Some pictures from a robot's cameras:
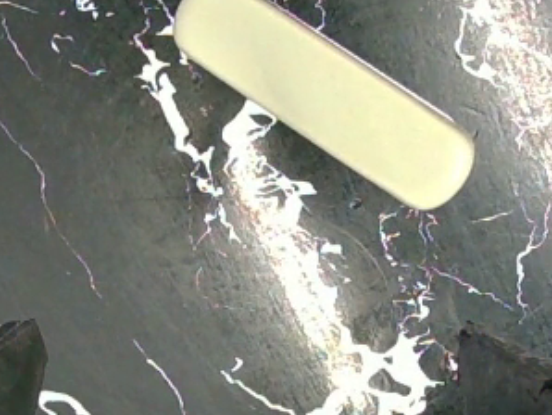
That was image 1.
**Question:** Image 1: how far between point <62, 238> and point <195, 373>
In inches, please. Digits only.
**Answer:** 3.1

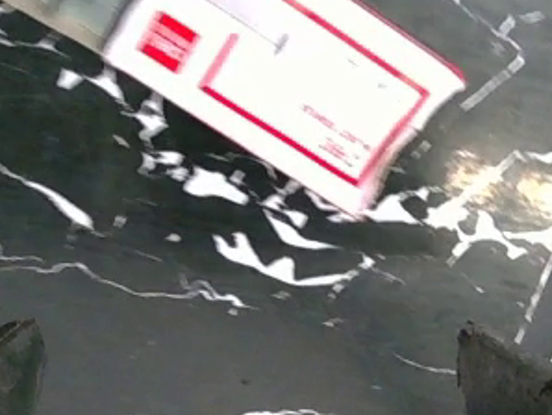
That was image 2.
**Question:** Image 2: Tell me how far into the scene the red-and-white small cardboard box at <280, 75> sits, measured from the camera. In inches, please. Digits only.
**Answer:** 6.2

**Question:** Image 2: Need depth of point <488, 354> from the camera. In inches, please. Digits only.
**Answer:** 5.2

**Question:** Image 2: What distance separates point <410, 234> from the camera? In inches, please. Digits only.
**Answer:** 7.2

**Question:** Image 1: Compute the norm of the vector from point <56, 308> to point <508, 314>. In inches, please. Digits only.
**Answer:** 7.2

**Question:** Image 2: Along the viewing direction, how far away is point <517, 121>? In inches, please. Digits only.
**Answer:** 6.8

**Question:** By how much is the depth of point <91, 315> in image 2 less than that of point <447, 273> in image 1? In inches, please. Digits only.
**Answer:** 3.5

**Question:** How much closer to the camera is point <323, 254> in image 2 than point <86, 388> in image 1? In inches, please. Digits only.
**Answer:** 4.7

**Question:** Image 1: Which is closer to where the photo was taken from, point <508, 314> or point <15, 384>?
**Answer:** point <15, 384>

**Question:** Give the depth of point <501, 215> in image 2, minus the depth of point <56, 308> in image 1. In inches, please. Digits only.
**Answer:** -4.5

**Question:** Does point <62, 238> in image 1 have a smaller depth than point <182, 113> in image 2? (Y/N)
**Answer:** N

